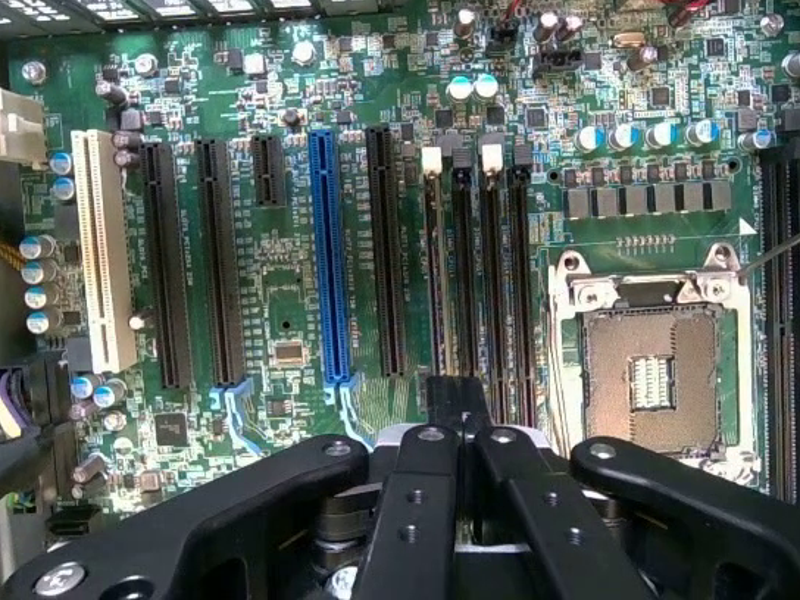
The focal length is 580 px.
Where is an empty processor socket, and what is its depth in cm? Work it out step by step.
Pixel: (655, 358)
Edges: (588, 380), (715, 380)
Span in the image = 715 - 588 = 127 px
True span ≈ 4.8 cm
Depth = focal length · true span / span in the image = 580 · 4.8 / 127 = 21.9 cm
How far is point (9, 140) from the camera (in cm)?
19.3
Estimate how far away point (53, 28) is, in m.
0.206
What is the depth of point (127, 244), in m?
0.215
